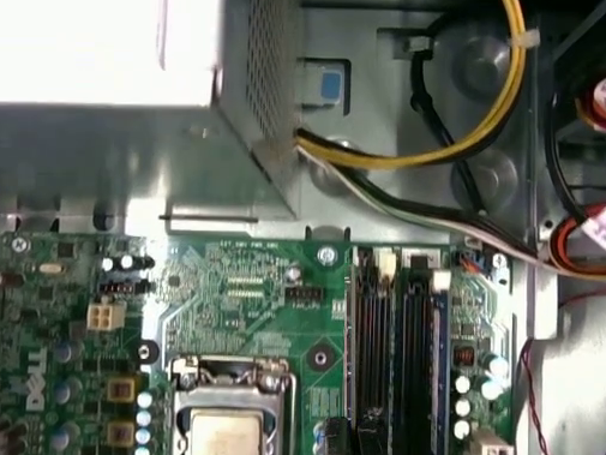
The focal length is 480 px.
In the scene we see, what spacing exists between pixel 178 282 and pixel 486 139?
0.443 feet

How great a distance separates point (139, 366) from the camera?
0.202 m

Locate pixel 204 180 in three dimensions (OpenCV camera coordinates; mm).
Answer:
(-25, -12, 123)

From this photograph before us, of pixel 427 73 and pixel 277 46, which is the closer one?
pixel 277 46

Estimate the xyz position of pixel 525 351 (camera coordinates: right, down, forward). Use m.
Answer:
(0.097, 0.054, 0.201)

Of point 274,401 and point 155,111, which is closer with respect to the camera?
point 155,111

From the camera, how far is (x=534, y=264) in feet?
0.659

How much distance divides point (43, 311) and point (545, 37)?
253 millimetres

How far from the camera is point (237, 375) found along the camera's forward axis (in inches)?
7.79

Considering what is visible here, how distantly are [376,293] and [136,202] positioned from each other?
0.099 meters

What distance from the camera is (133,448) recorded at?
197mm

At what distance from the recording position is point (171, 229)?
0.692 ft

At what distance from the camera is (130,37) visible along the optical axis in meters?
0.065

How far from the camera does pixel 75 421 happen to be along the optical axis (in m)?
0.202

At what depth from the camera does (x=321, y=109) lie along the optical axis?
22.0 cm

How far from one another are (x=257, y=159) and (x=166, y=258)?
12.2cm

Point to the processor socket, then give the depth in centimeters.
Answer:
(227, 437), 19.2 centimeters

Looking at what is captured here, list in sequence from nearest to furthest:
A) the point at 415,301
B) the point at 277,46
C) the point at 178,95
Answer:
the point at 178,95 → the point at 277,46 → the point at 415,301
